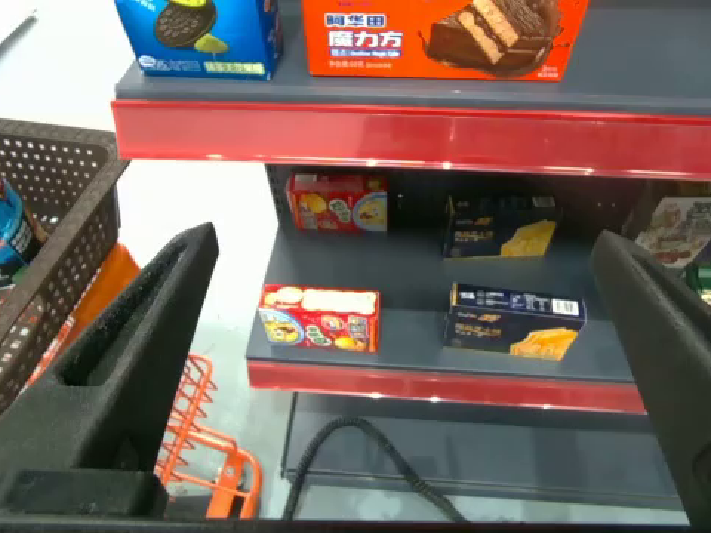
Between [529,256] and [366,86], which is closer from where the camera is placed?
[366,86]

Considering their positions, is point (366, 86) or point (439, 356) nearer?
point (366, 86)

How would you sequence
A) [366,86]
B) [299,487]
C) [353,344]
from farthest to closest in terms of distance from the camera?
[299,487], [353,344], [366,86]

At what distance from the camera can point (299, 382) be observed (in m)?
0.563

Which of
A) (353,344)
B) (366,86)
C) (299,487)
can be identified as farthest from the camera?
(299,487)

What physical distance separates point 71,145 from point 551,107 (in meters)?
0.313

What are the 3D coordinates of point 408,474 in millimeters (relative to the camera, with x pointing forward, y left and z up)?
(781, -87, -340)

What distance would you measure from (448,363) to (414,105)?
36.3 cm

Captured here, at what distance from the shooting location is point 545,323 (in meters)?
0.506

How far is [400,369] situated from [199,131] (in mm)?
362

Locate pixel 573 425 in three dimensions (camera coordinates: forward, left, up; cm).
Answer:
(83.4, -38.6, -28.0)

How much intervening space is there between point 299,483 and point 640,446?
0.590 metres

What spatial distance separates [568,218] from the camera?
2.162ft

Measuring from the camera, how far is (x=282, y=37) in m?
0.288

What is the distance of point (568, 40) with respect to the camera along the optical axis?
0.821 ft

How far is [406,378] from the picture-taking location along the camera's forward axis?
55.1 cm

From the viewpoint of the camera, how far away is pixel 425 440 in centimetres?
81.8

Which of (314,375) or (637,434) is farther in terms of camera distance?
(637,434)

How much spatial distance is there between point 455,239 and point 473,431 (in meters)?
0.397

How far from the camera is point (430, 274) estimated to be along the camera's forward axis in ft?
2.046

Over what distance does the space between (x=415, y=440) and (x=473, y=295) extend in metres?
0.409

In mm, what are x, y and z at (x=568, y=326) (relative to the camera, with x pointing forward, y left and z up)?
(504, -226, -64)

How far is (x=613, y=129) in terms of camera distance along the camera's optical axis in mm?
257
